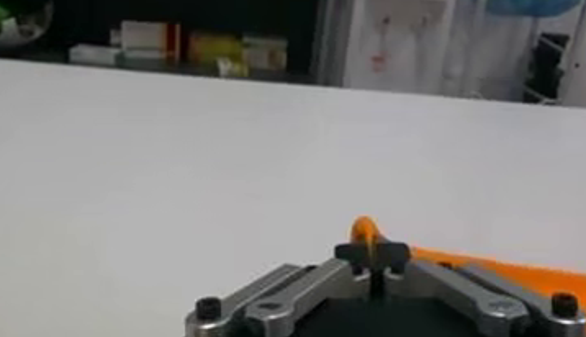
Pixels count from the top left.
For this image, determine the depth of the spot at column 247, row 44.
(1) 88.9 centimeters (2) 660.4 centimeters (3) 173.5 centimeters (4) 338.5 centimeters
3

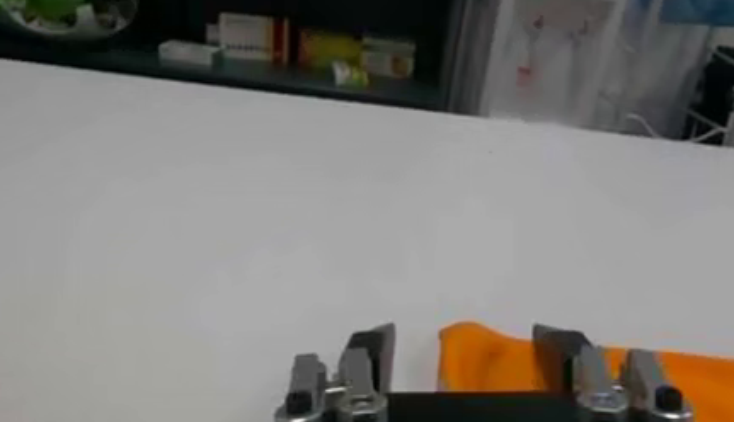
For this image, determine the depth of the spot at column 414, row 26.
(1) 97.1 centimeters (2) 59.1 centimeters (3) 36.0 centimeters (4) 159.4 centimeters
4

